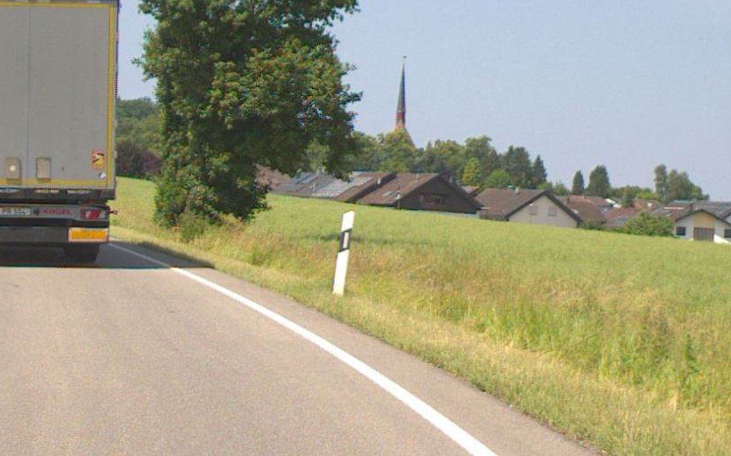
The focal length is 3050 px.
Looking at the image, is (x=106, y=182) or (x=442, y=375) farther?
(x=106, y=182)

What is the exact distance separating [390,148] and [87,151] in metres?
37.0

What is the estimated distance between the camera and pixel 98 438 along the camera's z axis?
16.9 meters

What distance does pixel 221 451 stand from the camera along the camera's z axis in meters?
16.2

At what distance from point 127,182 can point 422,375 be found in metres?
21.3

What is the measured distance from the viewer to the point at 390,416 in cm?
1861

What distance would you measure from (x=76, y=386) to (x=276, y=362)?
10.9ft

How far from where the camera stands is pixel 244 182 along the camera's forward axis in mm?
78875

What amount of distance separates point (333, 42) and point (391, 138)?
304 centimetres

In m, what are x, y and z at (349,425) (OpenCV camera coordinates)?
(-0.10, 1.15, 17.92)

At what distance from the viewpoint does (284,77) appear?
77.1 meters

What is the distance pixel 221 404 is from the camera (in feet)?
63.1

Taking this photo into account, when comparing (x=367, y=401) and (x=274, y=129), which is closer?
(x=367, y=401)

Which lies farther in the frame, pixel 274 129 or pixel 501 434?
pixel 274 129

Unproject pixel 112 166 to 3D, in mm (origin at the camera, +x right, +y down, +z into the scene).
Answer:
(-3563, -868, 43004)

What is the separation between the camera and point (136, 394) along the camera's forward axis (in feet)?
65.3

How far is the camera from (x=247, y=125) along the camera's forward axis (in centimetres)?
7754

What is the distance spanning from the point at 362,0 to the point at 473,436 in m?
61.3

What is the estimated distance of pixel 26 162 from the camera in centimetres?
4282

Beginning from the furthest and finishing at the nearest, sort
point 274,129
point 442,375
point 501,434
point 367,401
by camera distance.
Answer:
point 274,129, point 442,375, point 367,401, point 501,434

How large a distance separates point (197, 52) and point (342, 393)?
193ft

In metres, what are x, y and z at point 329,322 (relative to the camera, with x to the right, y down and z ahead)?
(-0.34, 0.91, 29.29)

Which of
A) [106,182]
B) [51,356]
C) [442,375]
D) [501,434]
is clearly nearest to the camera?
[501,434]
